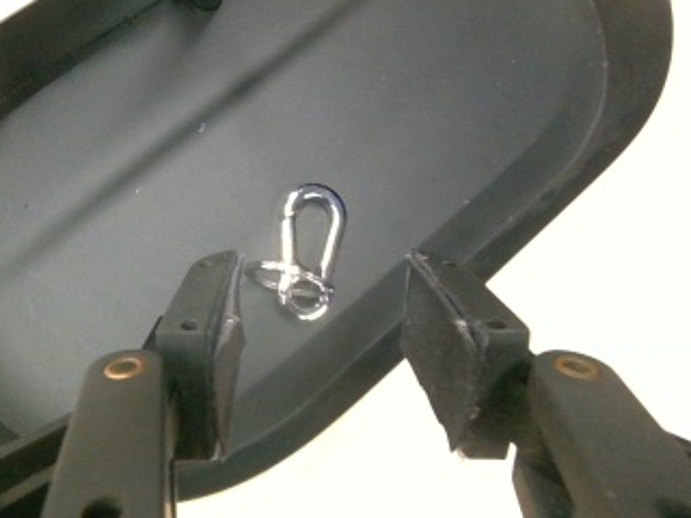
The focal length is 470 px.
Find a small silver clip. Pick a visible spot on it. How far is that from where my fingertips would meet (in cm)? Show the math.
Where the fingertips would meet: pixel (318, 290), depth ≈ 11.4 cm
Small silver clip: pixel (303, 285), depth ≈ 16.7 cm
Ahead = object depth - fingertip depth = 16.7 - 11.4 = 5.3 cm
Right of the fingertips ≈ -0.1 cm
Down from the fingertips ≈ 0.2 cm
Distance = √(ahead² + right² + down²) = √(5.3² + (-0.1)² + 0.2²) = 5.3 cm
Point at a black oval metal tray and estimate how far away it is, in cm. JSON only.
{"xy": [96, 154], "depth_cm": 16.4}
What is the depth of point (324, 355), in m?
0.166
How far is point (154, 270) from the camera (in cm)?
16.1
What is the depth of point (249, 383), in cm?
16.1
